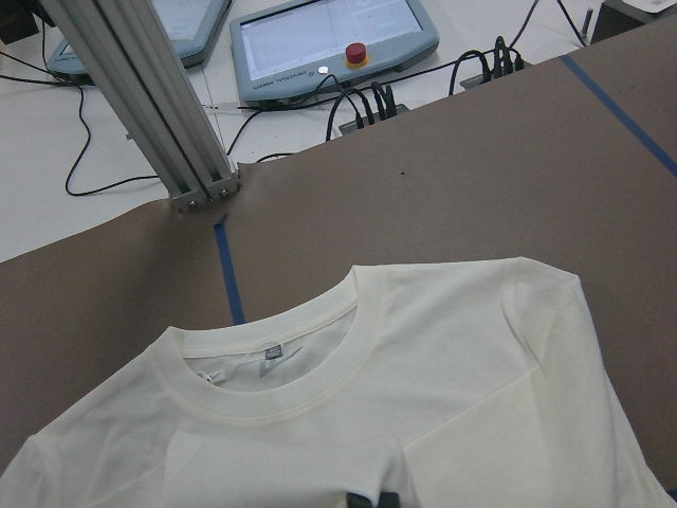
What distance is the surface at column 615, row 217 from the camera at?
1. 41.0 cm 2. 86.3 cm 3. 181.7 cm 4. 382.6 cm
1
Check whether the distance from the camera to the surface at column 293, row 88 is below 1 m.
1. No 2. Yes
2
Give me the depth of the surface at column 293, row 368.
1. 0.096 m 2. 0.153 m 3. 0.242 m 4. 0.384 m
4
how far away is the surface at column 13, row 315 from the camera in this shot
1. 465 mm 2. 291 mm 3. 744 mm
1
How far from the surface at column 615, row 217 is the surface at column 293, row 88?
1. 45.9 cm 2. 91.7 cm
1
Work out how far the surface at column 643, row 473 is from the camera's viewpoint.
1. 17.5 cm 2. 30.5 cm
2
